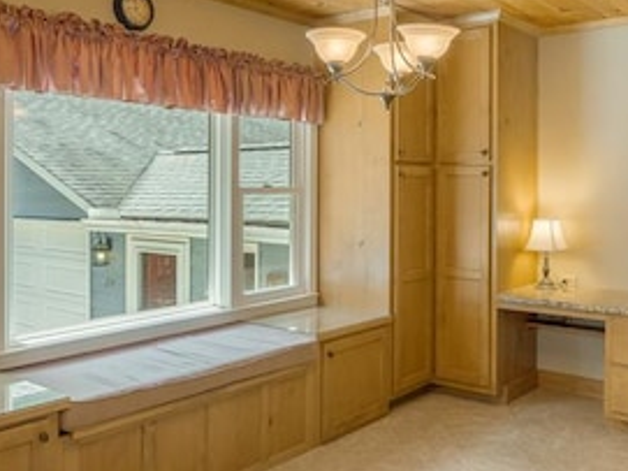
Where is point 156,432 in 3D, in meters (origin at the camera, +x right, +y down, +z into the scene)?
(-0.62, 0.79, 2.99)

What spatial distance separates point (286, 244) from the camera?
173 inches

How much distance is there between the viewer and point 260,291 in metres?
4.24

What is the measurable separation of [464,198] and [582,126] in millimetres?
930

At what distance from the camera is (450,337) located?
4422 mm

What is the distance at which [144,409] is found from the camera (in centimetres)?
293

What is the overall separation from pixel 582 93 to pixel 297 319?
2.31 metres

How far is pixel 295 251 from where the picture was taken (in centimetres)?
445

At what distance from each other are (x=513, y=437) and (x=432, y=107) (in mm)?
2012

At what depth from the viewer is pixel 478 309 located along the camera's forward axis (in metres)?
4.28

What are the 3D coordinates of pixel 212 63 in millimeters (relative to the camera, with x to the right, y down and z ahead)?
(-516, -898, 3658)

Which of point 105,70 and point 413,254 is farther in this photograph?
point 413,254

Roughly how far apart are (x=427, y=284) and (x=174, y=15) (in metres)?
2.19

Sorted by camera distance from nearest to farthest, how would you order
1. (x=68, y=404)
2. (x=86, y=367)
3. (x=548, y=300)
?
1. (x=68, y=404)
2. (x=86, y=367)
3. (x=548, y=300)

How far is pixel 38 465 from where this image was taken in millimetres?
2614

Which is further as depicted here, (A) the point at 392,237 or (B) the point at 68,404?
(A) the point at 392,237

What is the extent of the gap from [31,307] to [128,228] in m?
0.61

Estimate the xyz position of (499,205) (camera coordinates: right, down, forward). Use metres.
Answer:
(1.14, -0.19, 4.18)

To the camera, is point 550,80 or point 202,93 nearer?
point 202,93

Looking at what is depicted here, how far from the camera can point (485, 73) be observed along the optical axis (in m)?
4.13

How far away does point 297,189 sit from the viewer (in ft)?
14.4

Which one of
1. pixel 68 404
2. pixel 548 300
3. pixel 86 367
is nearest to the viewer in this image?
pixel 68 404

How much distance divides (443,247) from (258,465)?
5.86 ft
